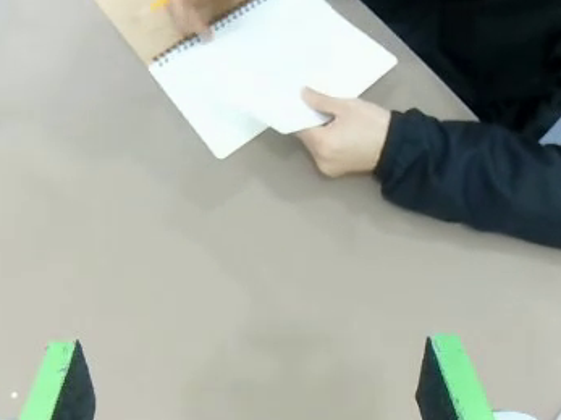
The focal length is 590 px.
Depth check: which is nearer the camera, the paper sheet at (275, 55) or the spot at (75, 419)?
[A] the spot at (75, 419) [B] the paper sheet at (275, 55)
[A]
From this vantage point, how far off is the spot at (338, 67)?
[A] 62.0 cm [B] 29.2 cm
[A]
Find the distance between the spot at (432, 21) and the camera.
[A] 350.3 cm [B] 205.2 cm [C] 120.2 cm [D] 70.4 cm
[D]
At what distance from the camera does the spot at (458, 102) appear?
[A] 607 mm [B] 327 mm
[A]
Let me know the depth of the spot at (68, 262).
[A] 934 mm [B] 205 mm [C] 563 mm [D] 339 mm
[C]
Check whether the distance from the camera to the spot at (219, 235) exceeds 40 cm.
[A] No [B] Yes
[B]
